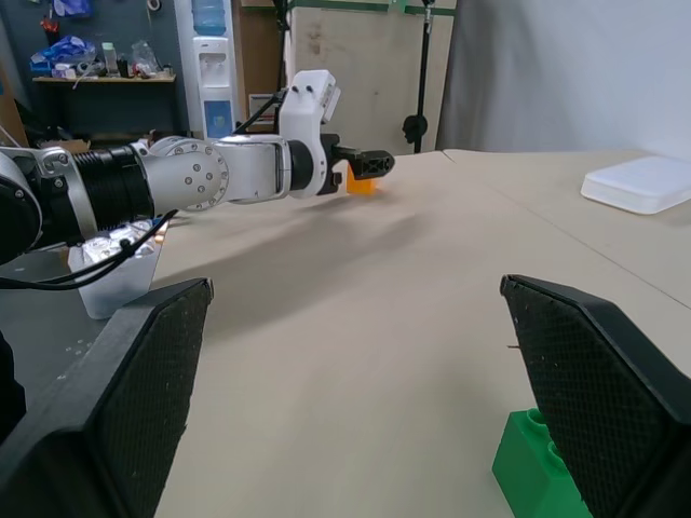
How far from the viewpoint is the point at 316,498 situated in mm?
181

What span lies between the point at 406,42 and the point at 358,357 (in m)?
1.01

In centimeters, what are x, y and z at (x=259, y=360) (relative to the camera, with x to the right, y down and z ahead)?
(-4.6, 6.3, 25.7)

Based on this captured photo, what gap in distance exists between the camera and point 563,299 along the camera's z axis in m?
0.08

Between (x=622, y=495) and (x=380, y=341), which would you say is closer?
(x=622, y=495)

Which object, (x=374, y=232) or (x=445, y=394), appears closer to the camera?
(x=445, y=394)

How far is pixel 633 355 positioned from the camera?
64 mm

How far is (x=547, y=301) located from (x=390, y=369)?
7.06 inches

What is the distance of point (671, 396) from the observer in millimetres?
57

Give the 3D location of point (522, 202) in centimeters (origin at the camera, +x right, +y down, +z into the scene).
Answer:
(22.5, -6.6, 51.6)

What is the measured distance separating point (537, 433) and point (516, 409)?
6.2 centimetres

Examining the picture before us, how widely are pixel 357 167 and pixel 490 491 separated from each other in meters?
0.34

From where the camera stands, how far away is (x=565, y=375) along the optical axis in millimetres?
77

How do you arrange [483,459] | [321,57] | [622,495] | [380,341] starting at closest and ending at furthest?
[622,495] → [483,459] → [380,341] → [321,57]

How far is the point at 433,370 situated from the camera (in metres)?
0.25

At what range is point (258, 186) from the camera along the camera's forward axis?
0.37 m

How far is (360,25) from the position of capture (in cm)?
101.1

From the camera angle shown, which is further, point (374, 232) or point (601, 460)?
point (374, 232)

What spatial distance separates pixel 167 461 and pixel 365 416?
16.2 centimetres

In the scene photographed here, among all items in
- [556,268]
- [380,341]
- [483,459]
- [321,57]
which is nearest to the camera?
[483,459]

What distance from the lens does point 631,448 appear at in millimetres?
61

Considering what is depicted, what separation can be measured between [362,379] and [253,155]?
211mm

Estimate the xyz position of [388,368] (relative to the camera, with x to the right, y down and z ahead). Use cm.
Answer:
(3.1, 6.6, 25.3)
